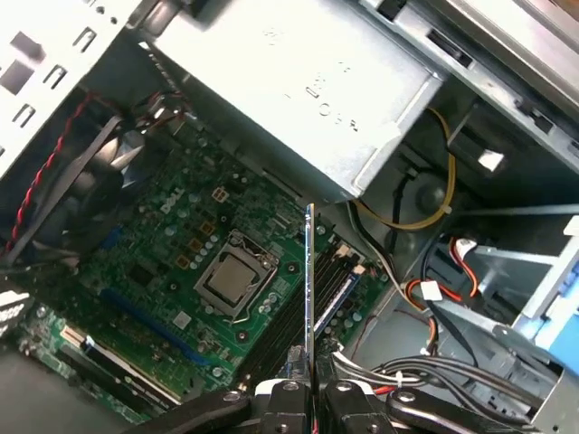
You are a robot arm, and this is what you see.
Query: the CPU socket how wide
Result: 0.050 metres
Query: Tell me how far into the scene the blue strip @ (107,294) sits, measured from the camera.
Result: 0.307 metres
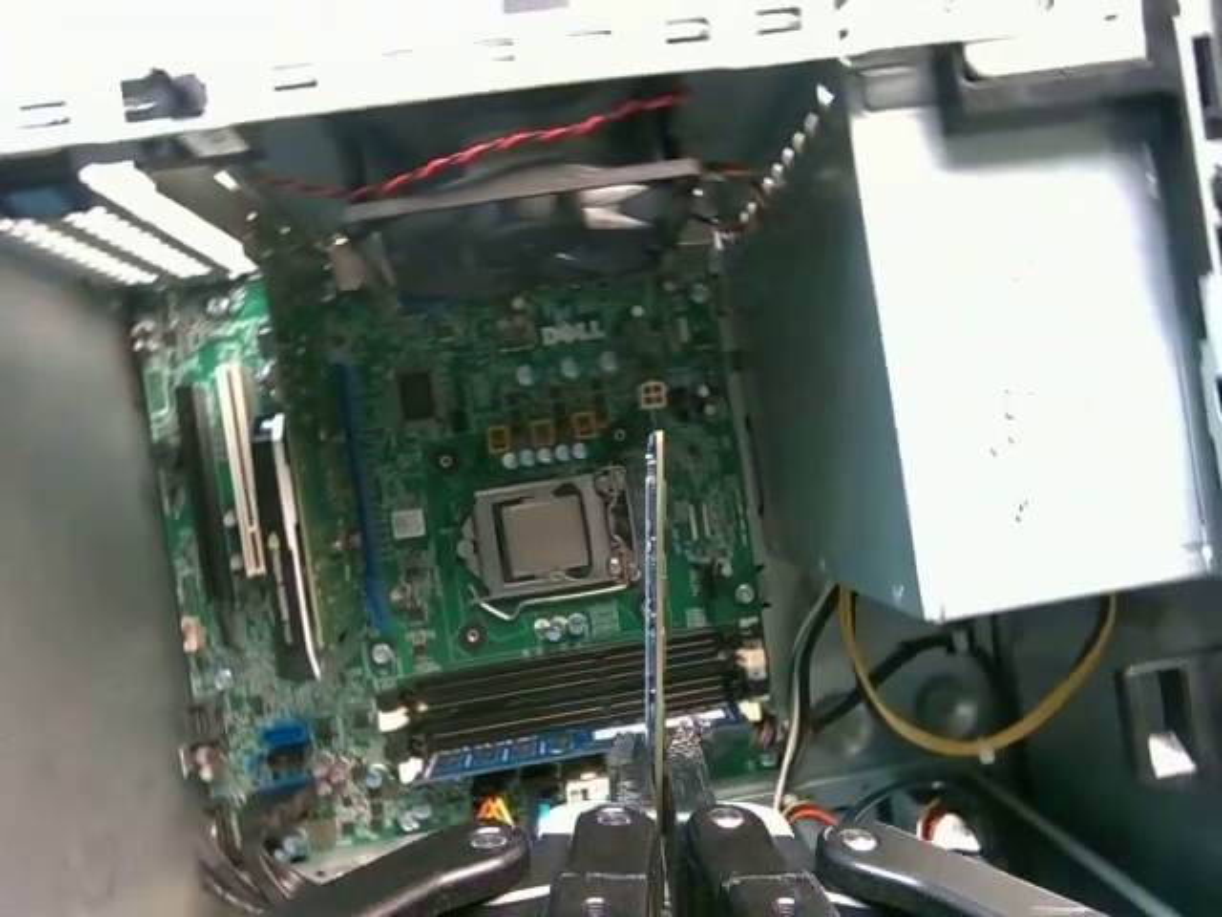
Query: Tell me how far into the scene the blue strip @ (346,377) sits, measured from the camera.
Result: 0.318 metres
